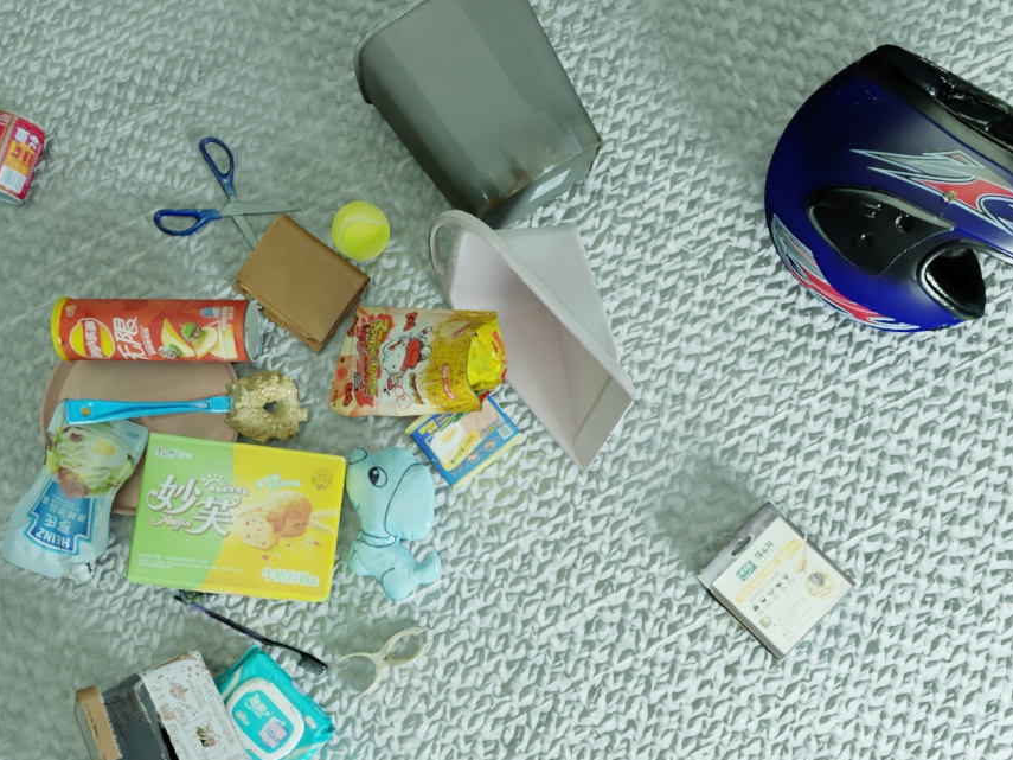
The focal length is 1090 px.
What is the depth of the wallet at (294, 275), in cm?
122.7
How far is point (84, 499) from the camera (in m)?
1.163
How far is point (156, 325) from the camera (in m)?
1.147
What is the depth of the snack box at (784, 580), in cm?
114.1
